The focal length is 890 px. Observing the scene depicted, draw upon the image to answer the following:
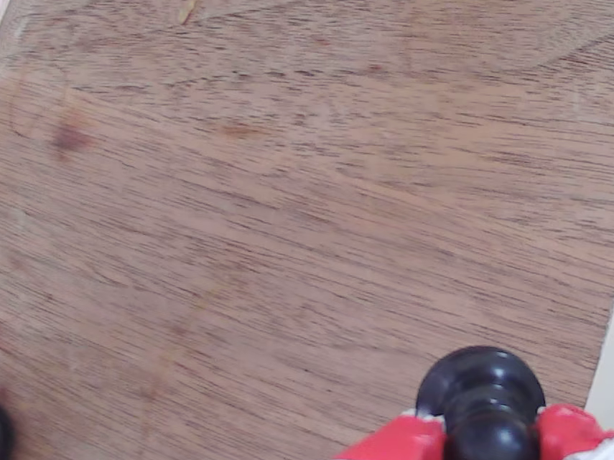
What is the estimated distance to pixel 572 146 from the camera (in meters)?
0.16

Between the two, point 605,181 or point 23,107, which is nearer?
point 605,181

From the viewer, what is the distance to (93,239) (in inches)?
7.27

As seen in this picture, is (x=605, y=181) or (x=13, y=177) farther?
(x=13, y=177)

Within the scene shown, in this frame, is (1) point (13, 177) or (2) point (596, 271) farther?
(1) point (13, 177)

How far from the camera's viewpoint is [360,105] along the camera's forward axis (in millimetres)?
173

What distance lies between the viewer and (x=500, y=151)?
0.543 feet

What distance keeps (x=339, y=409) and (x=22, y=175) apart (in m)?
0.09

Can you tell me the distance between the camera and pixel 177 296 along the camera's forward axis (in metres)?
0.18

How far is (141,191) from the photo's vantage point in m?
0.18

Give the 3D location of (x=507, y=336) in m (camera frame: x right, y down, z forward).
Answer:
(0.037, 0.020, 0.161)

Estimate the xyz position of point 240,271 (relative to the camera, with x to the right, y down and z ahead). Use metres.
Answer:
(-0.013, 0.008, 0.176)

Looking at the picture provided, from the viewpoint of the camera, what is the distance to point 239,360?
17.4cm

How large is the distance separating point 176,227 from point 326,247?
0.106 feet

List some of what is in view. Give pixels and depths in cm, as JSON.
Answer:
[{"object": "black pawn", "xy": [485, 429], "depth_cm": 11.2}]

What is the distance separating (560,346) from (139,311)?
0.09m

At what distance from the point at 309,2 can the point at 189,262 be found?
5.9 centimetres

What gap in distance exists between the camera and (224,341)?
0.17 metres
